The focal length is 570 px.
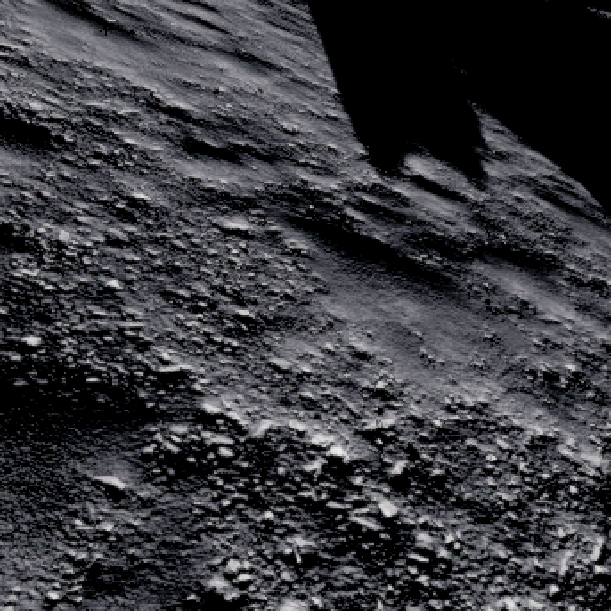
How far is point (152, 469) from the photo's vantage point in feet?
6.85

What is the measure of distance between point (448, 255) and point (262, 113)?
2402 mm

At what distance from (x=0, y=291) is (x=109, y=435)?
33.8 inches

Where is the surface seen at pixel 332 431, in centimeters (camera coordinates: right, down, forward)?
(13, 55, 250)

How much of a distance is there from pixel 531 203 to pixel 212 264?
456 centimetres

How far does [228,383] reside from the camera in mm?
2528

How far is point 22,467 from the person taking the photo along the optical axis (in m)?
1.95

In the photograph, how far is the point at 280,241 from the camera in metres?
3.66

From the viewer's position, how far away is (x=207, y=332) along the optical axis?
108 inches

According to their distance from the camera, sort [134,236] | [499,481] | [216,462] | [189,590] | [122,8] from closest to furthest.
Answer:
[189,590], [216,462], [499,481], [134,236], [122,8]

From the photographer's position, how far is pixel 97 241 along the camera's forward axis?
9.89 feet

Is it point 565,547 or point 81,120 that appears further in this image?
point 81,120

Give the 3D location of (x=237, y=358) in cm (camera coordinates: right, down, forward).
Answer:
(-29, 24, 267)

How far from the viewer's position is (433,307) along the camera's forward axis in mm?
3667

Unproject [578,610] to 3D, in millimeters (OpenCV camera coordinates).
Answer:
(1075, 1194, 2170)

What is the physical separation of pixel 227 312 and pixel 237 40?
5785mm

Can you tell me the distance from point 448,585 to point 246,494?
810 millimetres

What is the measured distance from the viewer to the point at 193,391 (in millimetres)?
2430

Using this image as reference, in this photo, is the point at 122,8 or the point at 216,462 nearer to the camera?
the point at 216,462

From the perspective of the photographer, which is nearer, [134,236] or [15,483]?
[15,483]

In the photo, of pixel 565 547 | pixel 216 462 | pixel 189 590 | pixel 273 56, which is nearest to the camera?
pixel 189 590

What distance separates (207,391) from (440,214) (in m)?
3.28

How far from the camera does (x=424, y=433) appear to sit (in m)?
2.68
